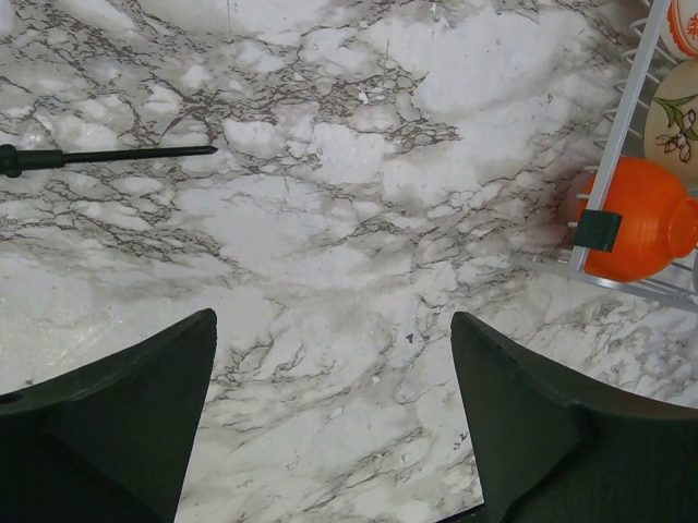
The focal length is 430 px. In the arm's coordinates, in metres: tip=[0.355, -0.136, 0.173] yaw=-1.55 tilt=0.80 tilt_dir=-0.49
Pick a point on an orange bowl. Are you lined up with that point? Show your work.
Orange bowl: pixel (658, 233)
Going straight down, the gripper lands at: (238, 254)
Offset right in the picture: about 0.297 m
Offset up in the picture: about 0.008 m
Picture right, in the arm's axes = (cos(yaw), sin(yaw)) = (cos(-1.55), sin(-1.55)) = (0.021, -1.000)
Picture up, in the arm's axes = (-sin(yaw), cos(yaw)) = (1.000, 0.021)
Move = offset right * picture right + offset up * picture up = 0.297 * (0.021, -1.000) + 0.008 * (1.000, 0.021) = (0.014, -0.297) m
New position = tip + move = (0.355, -0.136) + (0.014, -0.297) = (0.369, -0.433) m
Length of the move = sqrt(0.014^2 + (-0.297)^2) = 0.297 m
Lined up (within 0.02 m)? 0.297 >= 0.02, so no
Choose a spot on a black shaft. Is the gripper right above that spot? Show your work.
Black shaft: pixel (207, 149)
Going straight down, the gripper lands at: (238, 254)
Offset right in the picture: about -0.017 m
Offset up in the picture: about 0.067 m
Picture right, in the arm's axes = (cos(yaw), sin(yaw)) = (cos(-1.55), sin(-1.55)) = (0.021, -1.000)
Picture up, in the arm's axes = (-sin(yaw), cos(yaw)) = (1.000, 0.021)
Move = offset right * picture right + offset up * picture up = -0.017 * (0.021, -1.000) + 0.067 * (1.000, 0.021) = (0.067, 0.018) m
New position = tip + move = (0.355, -0.136) + (0.067, 0.018) = (0.422, -0.118) m
Length of the move = sqrt(0.067^2 + 0.018^2) = 0.069 m
Lined up (within 0.02 m)? 0.069 >= 0.02, so no
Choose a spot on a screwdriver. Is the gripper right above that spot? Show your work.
Screwdriver: pixel (15, 162)
Going straight down, the gripper lands at: (238, 254)
Offset right in the picture: about -0.112 m
Offset up in the picture: about 0.058 m
Picture right, in the arm's axes = (cos(yaw), sin(yaw)) = (cos(-1.55), sin(-1.55)) = (0.021, -1.000)
Picture up, in the arm's axes = (-sin(yaw), cos(yaw)) = (1.000, 0.021)
Move = offset right * picture right + offset up * picture up = -0.112 * (0.021, -1.000) + 0.058 * (1.000, 0.021) = (0.056, 0.113) m
New position = tip + move = (0.355, -0.136) + (0.056, 0.113) = (0.411, -0.023) m
Length of the move = sqrt(0.056^2 + 0.113^2) = 0.126 m
Lined up (within 0.02 m)? 0.126 >= 0.02, so no
